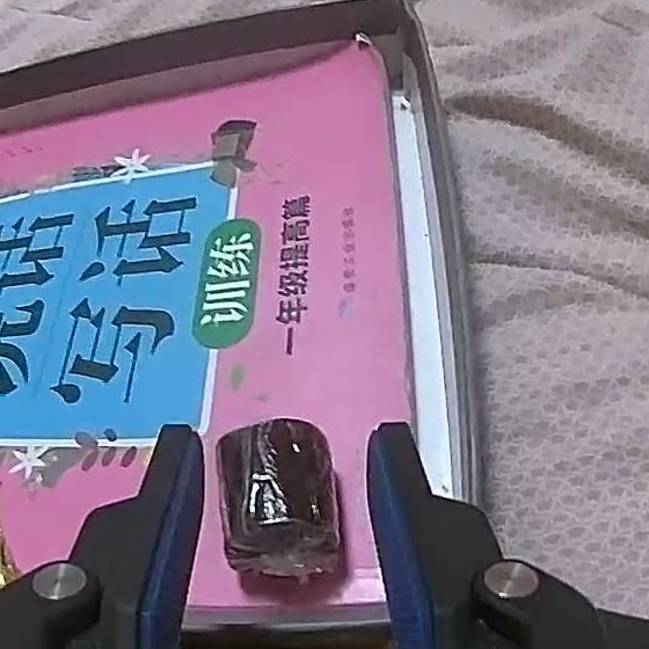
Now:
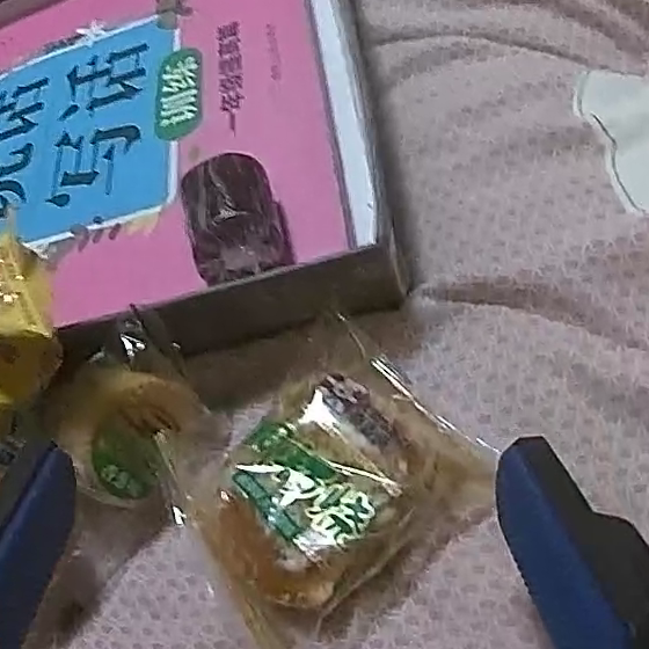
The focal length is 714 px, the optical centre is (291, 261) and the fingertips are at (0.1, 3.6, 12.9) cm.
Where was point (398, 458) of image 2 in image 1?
out of view
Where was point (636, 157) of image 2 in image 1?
out of view
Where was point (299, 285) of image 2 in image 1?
[355, 633]
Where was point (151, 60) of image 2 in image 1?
[198, 225]
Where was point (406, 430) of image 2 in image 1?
out of view
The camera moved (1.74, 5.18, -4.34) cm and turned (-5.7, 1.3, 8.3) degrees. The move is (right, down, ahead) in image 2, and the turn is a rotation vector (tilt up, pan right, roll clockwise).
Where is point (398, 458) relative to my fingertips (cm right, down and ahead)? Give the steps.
Match in image 1: out of view, so can't triangulate
Estimated depth ≈ 14.5 cm
Right of the camera = (x - centre x) × depth / focal length = (398 - 291) × 14.5 / 714 = 2.2 cm
Down from the camera = (y - centre y) × depth / focal length = (458 - 261) × 14.5 / 714 = 4.0 cm
Offset = (right, down, depth) - fingertips = (2.2, 4.0, 14.5) - (0.1, 3.6, 12.9) = (2.1, 0.4, 1.6) cm
Is that point where the fingertips would close? maybe
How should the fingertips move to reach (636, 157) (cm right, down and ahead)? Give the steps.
Match in image 1: out of view, so can't triangulate
Estimated depth ≈ 19.0 cm
Right of the camera ≈ 10.1 cm
Down from the camera ≈ -3.1 cm
Offset = (right, down, depth) - fingertips = (10.1, -3.1, 19.0) - (0.1, 3.6, 12.9) = (10.0, -6.7, 6.1) cm
Is that point where the fingertips would close? no
